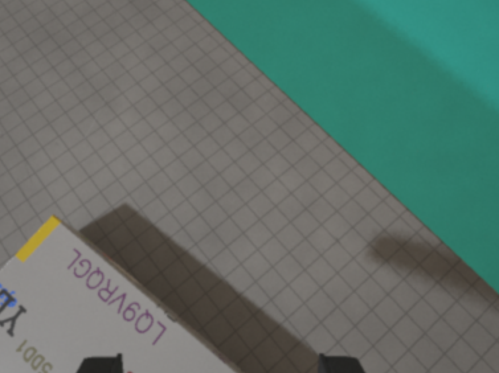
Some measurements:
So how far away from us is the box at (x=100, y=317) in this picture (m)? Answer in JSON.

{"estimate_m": 0.160}

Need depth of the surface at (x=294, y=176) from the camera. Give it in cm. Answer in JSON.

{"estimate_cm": 21.7}

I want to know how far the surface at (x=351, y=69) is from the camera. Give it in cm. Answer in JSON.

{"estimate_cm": 106.7}

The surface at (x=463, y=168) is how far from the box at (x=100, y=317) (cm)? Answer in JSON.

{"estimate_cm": 99.2}

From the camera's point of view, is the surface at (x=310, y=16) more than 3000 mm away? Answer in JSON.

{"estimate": false}

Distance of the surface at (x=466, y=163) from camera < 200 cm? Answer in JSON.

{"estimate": true}

